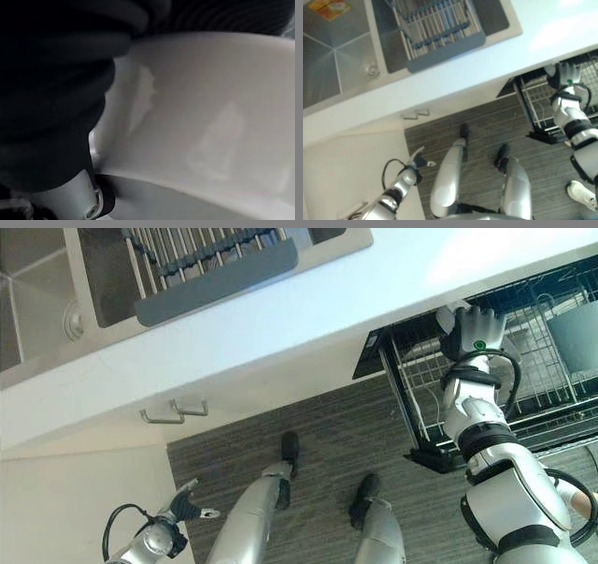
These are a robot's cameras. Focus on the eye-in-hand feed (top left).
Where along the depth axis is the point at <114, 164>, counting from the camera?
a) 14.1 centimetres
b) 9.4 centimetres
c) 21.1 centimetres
b)
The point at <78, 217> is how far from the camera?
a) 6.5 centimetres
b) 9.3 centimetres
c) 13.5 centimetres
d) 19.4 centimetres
b)
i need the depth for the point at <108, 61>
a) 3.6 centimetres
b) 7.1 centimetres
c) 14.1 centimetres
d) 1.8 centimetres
b)
